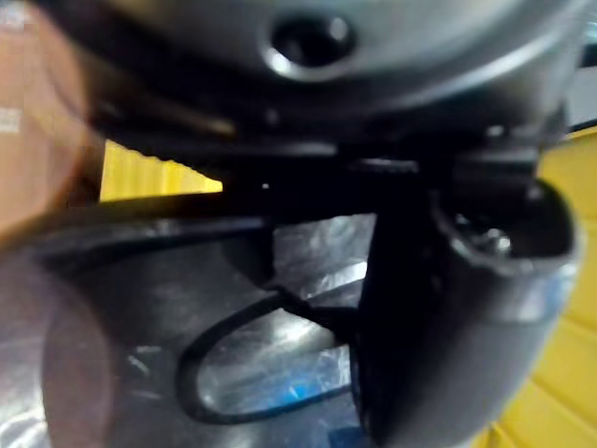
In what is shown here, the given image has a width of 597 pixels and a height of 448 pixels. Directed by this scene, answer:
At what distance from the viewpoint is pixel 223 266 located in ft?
0.23

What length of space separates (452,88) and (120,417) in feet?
0.34

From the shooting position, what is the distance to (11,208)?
15.48 inches

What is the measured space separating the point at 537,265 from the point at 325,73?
0.137 ft

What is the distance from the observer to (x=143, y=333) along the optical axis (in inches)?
2.76

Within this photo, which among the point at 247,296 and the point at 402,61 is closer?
the point at 402,61

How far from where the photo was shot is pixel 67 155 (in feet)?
1.31

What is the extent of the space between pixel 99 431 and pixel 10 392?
30 millimetres

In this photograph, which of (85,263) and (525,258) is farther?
(85,263)

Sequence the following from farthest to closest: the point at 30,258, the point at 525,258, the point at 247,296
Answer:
1. the point at 247,296
2. the point at 30,258
3. the point at 525,258

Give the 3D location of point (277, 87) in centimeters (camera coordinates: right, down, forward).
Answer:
(-0.3, -2.2, 4.7)

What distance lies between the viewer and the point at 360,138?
0.05 m

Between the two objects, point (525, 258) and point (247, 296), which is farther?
point (247, 296)

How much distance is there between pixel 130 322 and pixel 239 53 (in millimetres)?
63

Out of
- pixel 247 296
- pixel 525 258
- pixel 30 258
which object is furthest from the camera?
pixel 247 296

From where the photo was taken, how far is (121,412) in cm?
6.9

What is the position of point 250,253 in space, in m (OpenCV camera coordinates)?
(-0.012, 0.008, 0.071)

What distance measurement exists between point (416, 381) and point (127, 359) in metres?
0.07

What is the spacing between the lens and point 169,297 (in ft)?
0.23

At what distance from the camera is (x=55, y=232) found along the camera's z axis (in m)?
0.07

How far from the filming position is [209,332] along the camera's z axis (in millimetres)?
78

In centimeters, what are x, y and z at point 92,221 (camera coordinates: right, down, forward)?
(-4.5, 0.0, 6.4)

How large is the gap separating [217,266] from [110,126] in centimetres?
3.5
